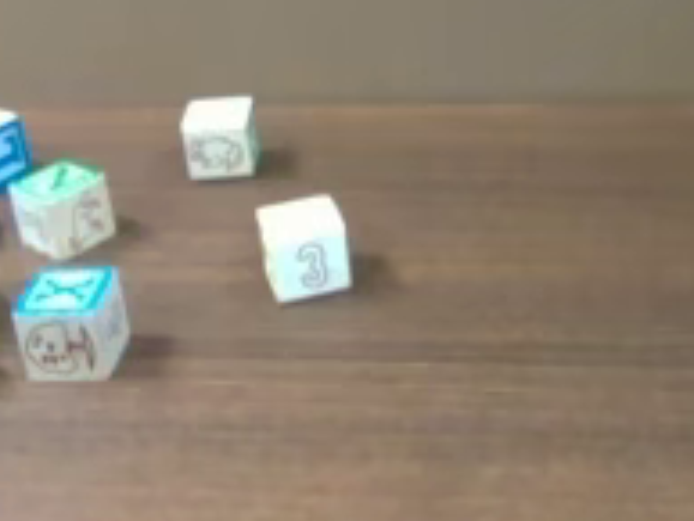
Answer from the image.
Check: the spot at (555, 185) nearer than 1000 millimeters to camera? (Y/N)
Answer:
Y.
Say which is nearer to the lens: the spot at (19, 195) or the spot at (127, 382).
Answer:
Going with the spot at (127, 382).
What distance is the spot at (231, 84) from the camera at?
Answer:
I'd estimate 657 millimeters.
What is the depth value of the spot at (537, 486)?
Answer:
Around 370 millimeters.
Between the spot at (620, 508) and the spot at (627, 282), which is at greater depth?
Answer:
The spot at (627, 282), by depth.
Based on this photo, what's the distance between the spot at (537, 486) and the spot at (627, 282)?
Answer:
roughly 122 millimeters
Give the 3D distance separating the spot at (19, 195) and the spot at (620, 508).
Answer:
Roughly 295 millimeters in a straight line.
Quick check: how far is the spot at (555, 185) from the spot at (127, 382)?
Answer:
Best guess: 212 millimeters.
